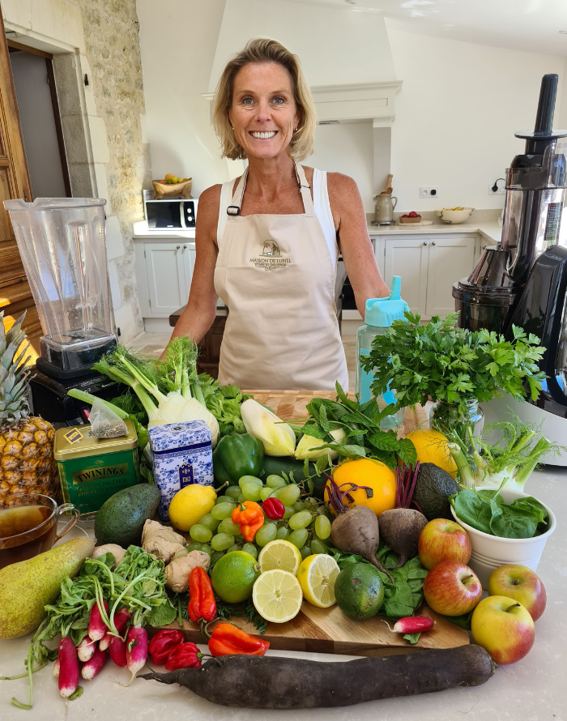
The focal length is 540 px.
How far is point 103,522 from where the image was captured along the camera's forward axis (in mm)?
868

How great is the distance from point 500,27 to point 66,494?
4718 mm

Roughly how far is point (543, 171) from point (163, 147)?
5140 millimetres

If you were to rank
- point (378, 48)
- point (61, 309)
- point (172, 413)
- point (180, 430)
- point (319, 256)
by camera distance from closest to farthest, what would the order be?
point (180, 430) < point (172, 413) < point (61, 309) < point (319, 256) < point (378, 48)

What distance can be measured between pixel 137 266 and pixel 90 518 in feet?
15.0

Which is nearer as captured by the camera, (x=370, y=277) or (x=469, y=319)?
(x=469, y=319)

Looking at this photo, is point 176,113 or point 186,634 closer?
point 186,634

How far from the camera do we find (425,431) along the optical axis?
101cm

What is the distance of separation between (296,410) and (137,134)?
15.8ft

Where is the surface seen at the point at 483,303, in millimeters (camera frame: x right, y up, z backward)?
(437, 125, -1184)

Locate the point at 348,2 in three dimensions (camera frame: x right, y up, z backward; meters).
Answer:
(0.53, 2.89, -4.38)

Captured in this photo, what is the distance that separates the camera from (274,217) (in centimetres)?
170

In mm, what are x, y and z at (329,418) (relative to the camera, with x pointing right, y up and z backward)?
(88, -111, -1037)

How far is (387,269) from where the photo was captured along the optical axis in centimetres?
505

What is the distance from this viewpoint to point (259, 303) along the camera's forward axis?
173cm

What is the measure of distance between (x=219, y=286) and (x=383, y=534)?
1127 mm

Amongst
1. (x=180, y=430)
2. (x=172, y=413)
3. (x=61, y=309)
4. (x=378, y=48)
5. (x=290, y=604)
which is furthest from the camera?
(x=378, y=48)

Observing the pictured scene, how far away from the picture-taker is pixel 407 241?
195 inches

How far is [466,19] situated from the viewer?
13.4 ft

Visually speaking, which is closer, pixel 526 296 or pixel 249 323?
pixel 526 296

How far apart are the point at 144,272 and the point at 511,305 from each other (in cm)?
457

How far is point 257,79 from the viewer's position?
156 cm

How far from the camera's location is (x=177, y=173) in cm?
563
